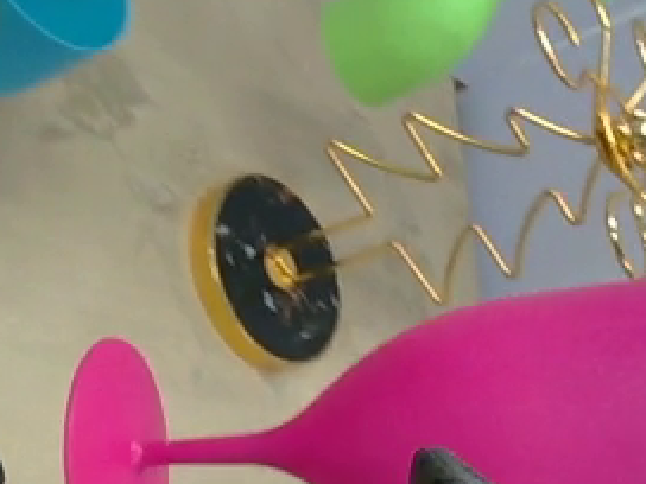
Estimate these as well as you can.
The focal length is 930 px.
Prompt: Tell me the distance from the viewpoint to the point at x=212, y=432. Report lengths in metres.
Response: roughly 0.633 meters

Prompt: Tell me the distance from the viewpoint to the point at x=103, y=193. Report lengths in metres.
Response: roughly 0.618 meters

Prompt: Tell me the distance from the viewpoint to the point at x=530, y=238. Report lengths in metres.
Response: roughly 1.054 meters

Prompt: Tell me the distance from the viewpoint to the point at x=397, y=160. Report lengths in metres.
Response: roughly 0.962 meters

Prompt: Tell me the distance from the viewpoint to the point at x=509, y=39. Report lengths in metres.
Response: roughly 1.107 meters

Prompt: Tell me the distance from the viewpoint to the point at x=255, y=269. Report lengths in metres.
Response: roughly 0.690 meters

